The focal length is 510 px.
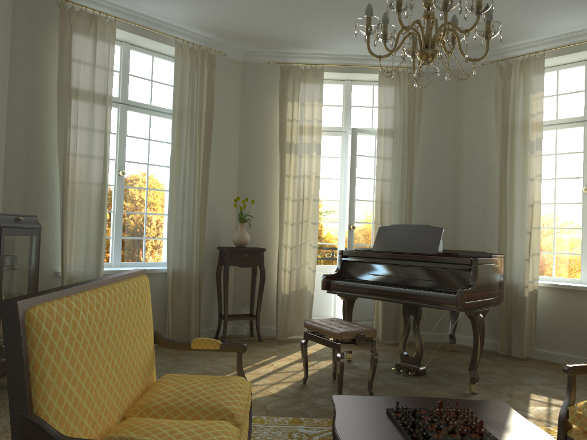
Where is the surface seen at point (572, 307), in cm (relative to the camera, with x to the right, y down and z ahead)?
(301, 94, 549)

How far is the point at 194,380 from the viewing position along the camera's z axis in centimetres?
244

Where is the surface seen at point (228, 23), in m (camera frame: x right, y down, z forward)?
(-0.72, -2.17, 5.60)

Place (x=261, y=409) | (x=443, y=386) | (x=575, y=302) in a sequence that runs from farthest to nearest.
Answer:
(x=575, y=302) → (x=443, y=386) → (x=261, y=409)

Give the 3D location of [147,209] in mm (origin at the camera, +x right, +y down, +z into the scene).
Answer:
(-1712, -118, 5965)

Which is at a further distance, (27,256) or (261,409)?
(27,256)

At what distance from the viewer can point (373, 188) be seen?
6668mm

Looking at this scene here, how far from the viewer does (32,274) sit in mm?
4118

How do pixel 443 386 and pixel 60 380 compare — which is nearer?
pixel 60 380

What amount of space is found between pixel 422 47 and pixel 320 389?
9.54 feet

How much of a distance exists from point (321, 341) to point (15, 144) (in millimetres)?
3303

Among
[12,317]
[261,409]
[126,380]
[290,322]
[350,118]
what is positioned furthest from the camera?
[350,118]

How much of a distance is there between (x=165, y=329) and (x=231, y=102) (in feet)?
9.48

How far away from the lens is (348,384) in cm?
448

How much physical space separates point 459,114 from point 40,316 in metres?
5.99

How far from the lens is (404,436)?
2082 mm

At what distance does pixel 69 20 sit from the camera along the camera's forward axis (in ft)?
15.9

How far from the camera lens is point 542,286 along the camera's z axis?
18.7 feet

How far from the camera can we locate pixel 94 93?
196 inches

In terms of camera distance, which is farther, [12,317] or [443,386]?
[443,386]

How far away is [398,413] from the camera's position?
7.54 feet

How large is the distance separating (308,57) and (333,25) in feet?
3.15

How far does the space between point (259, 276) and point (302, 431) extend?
3.23m
